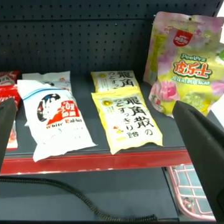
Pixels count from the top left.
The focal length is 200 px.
**How far off is the snack bags at 55,112 from whoever took this picture? [m] Format: JSON**
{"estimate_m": 0.388}

**How far off is the spot at 120,153 from whoever took this picture? [m] Format: JSON**
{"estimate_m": 0.390}

**How far off is the spot at 163,142 from whoever took this picture? [m] Format: JSON**
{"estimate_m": 0.425}

